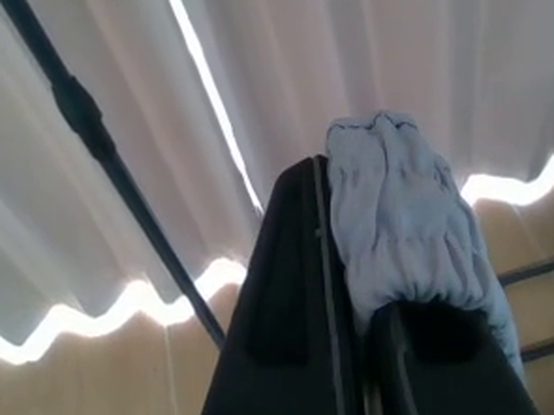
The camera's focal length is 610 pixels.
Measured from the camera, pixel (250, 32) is 36.3 in away.
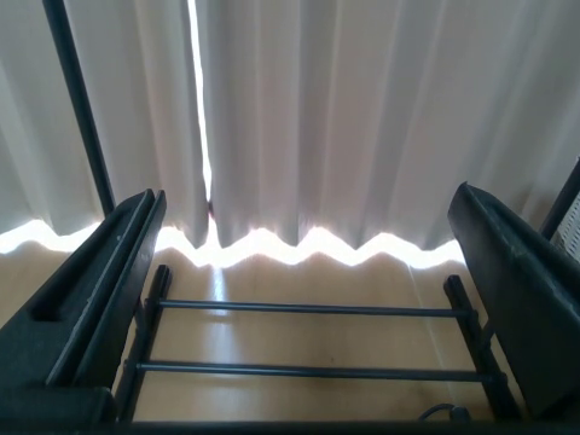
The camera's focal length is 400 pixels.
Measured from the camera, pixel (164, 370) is 31.5 in away.
